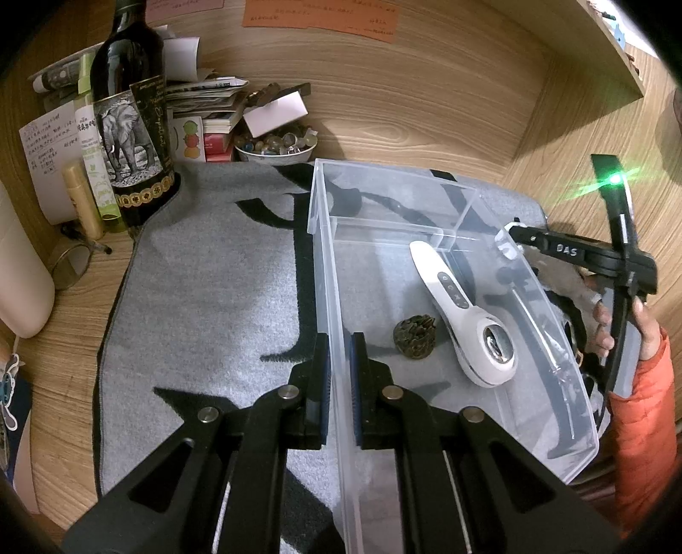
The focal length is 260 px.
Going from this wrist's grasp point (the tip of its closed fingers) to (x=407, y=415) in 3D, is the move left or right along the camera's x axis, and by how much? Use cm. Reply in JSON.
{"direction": "right", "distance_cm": 2.0}

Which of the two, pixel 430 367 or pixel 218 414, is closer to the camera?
pixel 218 414

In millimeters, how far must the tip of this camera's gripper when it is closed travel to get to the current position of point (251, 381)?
69

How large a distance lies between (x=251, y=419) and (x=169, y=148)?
241 millimetres

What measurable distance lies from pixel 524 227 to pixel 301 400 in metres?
0.28

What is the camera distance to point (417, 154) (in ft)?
1.35

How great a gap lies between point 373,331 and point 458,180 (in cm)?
33.0

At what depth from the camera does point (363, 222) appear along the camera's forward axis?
24.3cm

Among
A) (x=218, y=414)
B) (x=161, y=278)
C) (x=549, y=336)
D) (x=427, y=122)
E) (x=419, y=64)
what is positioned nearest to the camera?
(x=218, y=414)

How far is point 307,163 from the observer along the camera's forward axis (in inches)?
12.08

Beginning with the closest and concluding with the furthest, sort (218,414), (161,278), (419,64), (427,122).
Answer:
(218,414) < (161,278) < (419,64) < (427,122)

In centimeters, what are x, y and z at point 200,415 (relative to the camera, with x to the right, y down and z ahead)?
(-4.2, 4.2, 6.3)

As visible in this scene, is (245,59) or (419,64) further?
(419,64)

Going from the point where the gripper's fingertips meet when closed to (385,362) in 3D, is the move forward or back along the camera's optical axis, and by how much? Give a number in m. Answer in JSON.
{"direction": "forward", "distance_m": 0.049}

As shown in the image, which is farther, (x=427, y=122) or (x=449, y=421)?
(x=427, y=122)

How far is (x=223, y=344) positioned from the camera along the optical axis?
0.538ft

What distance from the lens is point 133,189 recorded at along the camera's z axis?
16.9 cm

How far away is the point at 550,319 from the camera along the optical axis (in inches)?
5.56

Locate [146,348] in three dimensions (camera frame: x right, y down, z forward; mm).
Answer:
(-141, 53, 147)

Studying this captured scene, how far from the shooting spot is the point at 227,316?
179 mm

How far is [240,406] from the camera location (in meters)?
0.14

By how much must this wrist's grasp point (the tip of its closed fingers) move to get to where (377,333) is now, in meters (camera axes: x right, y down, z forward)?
(0.028, 0.009, 0.063)

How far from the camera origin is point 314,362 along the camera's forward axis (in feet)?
0.31

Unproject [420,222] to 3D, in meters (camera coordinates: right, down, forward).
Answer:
(0.079, -0.053, 0.251)

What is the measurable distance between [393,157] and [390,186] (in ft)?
0.76

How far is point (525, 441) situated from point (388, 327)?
160mm

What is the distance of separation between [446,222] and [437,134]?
23.7 centimetres
